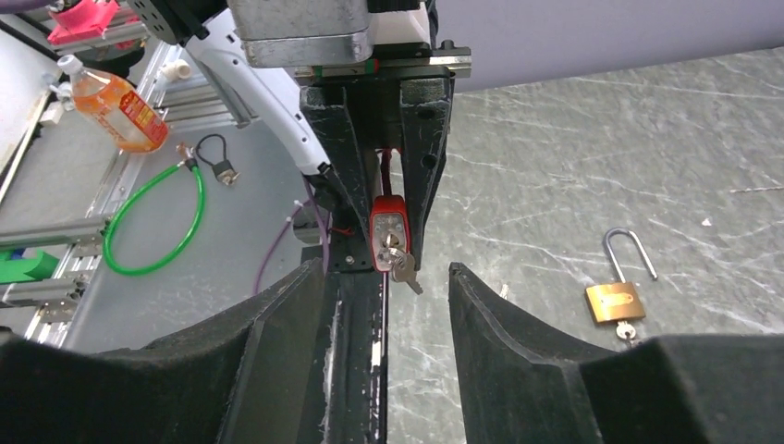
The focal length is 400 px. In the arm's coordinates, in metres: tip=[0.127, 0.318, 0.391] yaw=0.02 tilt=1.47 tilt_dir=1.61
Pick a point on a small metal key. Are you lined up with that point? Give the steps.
Small metal key: pixel (404, 273)
Where the gripper would land if lowered vertically: (454, 421)
Error right in the picture: about 0.000 m
Error up in the picture: about 0.021 m
Picture right, in the arm's axes = (cos(yaw), sin(yaw)) = (cos(0.02), sin(0.02)) = (1.000, 0.020)
Picture up, in the arm's axes = (-sin(yaw), cos(yaw)) = (-0.020, 1.000)
Move = error right * picture right + error up * picture up = 0.000 * (1.000, 0.020) + 0.021 * (-0.020, 1.000) = (0.000, 0.021) m
Target = tip + move = (0.127, 0.318) + (0.000, 0.021) = (0.127, 0.339) m
Distance to move = sqrt(0.000^2 + 0.021^2) = 0.021 m
Lined up (within 0.02 m)? 0.021 >= 0.02, so no
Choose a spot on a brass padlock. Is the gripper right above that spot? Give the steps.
Brass padlock: pixel (613, 300)
Where the gripper would land if lowered vertically: (454, 421)
Error right in the picture: about 0.203 m
Error up in the picture: about 0.127 m
Picture right, in the arm's axes = (cos(yaw), sin(yaw)) = (cos(0.02), sin(0.02)) = (1.000, 0.020)
Picture up, in the arm's axes = (-sin(yaw), cos(yaw)) = (-0.020, 1.000)
Move = error right * picture right + error up * picture up = 0.203 * (1.000, 0.020) + 0.127 * (-0.020, 1.000) = (0.200, 0.131) m
Target = tip + move = (0.127, 0.318) + (0.200, 0.131) = (0.327, 0.449) m
Distance to move = sqrt(0.200^2 + 0.131^2) = 0.239 m
Lined up (within 0.02 m)? 0.239 >= 0.02, so no
